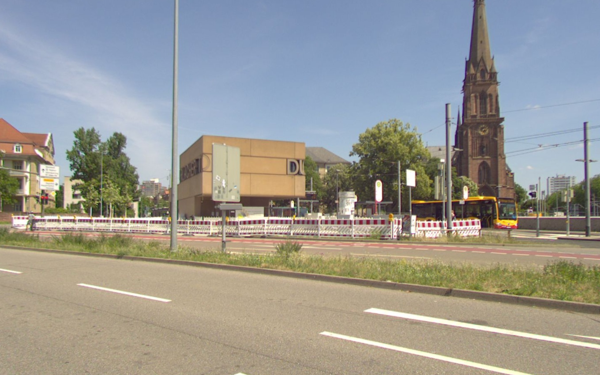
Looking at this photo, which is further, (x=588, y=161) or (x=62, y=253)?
(x=588, y=161)

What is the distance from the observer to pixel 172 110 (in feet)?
46.8

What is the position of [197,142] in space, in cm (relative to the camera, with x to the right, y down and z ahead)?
(-867, -373, 3721)

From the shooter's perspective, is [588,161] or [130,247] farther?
[588,161]

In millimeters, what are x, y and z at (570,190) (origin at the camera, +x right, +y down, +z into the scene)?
(18841, 230, 31142)

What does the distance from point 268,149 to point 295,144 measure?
256cm

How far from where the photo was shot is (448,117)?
23784 mm

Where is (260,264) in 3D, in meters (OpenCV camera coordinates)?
(-0.97, 1.83, 10.68)

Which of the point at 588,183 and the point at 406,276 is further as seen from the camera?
the point at 588,183

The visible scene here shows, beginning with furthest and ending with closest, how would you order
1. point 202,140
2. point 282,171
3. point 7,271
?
point 282,171
point 202,140
point 7,271

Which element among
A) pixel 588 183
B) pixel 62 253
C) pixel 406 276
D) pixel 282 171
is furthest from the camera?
pixel 282 171

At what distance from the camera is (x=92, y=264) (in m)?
12.5

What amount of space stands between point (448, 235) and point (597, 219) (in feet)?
84.9

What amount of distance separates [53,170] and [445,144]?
36905mm

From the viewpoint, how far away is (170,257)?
12680 millimetres

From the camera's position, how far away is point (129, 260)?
13.0 m

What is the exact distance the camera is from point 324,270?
9787 millimetres

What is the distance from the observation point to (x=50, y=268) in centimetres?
1189

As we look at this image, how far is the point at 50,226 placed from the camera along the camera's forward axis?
38.9 metres

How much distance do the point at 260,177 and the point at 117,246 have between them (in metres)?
23.0

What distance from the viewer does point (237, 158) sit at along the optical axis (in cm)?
1332

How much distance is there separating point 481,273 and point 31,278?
395 inches

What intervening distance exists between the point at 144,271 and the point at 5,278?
3.08 meters
